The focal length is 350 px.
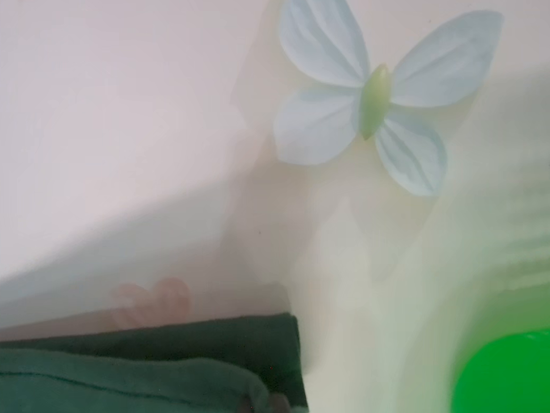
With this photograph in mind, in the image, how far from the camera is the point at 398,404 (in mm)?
185

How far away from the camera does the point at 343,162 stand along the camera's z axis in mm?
174

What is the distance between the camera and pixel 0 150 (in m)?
0.158

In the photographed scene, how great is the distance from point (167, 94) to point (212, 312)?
10.0 centimetres

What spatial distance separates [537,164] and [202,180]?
0.169 m

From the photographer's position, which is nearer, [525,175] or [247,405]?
[247,405]

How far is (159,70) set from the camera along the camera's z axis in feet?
0.535

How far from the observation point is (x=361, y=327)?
18.1cm

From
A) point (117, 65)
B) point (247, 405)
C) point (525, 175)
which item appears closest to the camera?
point (247, 405)

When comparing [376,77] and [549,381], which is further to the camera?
[376,77]

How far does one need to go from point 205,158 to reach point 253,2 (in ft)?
0.235

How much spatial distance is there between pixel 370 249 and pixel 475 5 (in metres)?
0.122

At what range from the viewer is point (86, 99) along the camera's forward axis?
0.161 m

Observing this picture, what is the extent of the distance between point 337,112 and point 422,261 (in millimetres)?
82

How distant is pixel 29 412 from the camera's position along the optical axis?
6.01 inches

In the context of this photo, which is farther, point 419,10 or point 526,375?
point 419,10

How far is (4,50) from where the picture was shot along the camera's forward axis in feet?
0.510

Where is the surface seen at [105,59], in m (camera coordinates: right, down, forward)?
(-0.079, -0.063, 0.160)

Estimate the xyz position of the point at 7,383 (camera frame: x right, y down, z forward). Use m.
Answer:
(-0.118, 0.072, 0.151)

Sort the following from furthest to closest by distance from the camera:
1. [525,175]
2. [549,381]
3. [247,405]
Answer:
[525,175]
[549,381]
[247,405]

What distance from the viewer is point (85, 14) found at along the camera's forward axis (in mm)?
158

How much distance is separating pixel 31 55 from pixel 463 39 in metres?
0.205

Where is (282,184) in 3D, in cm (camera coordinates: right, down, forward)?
(0.3, -1.0, 17.2)
